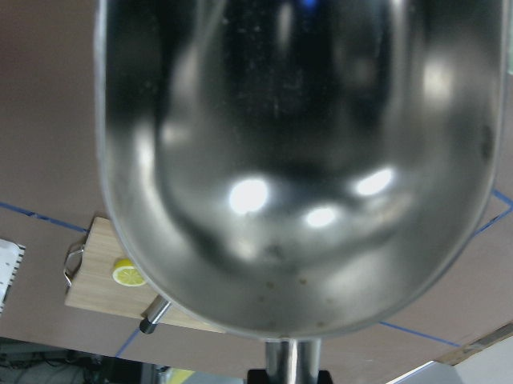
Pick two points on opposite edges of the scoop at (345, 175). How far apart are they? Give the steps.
Real span: about 12.9 cm
Edges: (101, 175), (493, 175)
Span in pixels = 493 - 101 = 392 px
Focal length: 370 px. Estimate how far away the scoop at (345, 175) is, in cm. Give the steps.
Depth = focal length * real span / span in pixels = 370 * 12.9 / 392 = 12.2 cm
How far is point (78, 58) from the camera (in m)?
0.401
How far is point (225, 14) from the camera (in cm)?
10.8
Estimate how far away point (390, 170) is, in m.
0.119
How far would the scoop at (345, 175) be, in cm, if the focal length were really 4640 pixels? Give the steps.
Depth = focal length * real span / span in pixels = 4640 * 12.9 / 392 = 152.7 cm
